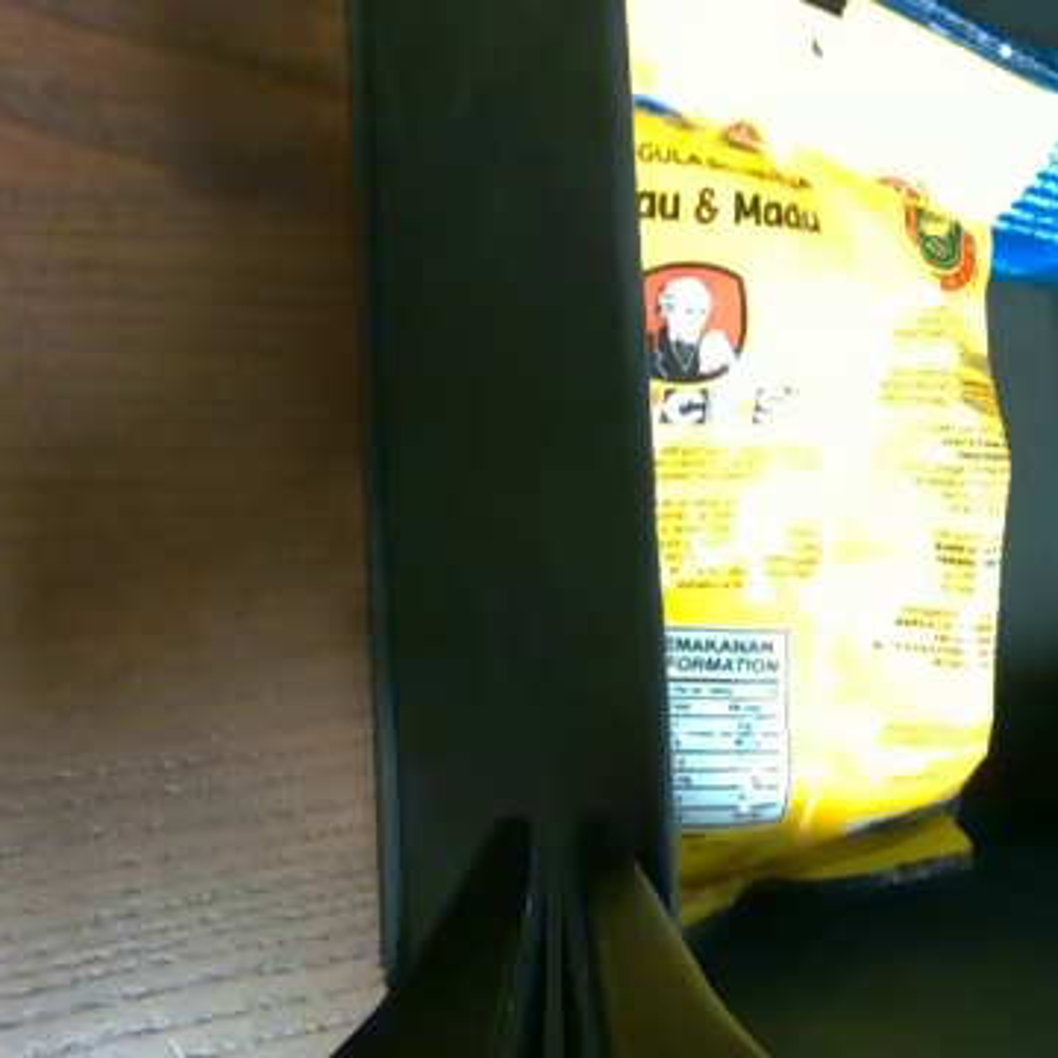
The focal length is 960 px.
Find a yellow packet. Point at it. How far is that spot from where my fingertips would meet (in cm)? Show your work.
Where the fingertips would meet: pixel (539, 868), depth: about 9.5 cm
Yellow packet: pixel (824, 401), depth: about 15.9 cm
Forward = object depth - fingertip depth = 15.9 - 9.5 = 6.4 cm
Right of the fingertips: about 4.7 cm
Down from the fingertips: about -5.5 cm
Distance = sqrt(forward^2 + right^2 + down^2) = sqrt(6.4^2 + 4.7^2 + (-5.5)^2) = 9.7 cm
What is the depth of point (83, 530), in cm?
14.3
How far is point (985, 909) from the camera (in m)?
0.173
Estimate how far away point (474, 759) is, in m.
0.124
